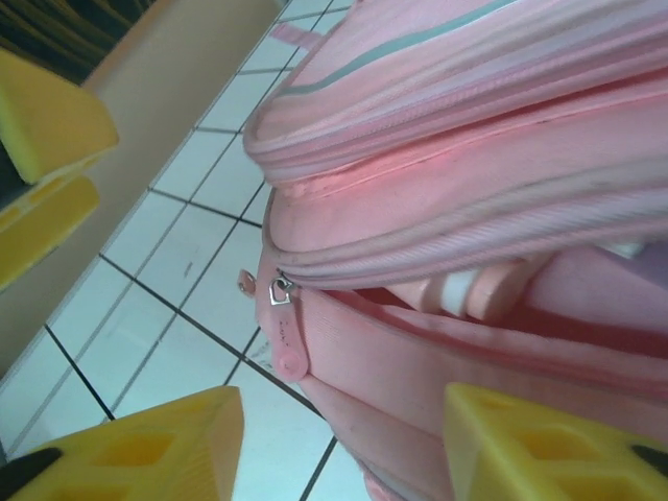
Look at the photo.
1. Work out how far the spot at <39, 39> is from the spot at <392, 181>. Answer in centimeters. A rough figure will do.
~56 centimeters
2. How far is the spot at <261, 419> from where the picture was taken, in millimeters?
That's 265 millimeters.
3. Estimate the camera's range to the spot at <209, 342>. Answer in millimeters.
325 millimeters from the camera.
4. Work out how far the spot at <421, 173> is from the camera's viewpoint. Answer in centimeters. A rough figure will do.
Maybe 11 centimeters.
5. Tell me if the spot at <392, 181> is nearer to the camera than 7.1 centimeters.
nope
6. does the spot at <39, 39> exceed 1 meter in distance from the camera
nope
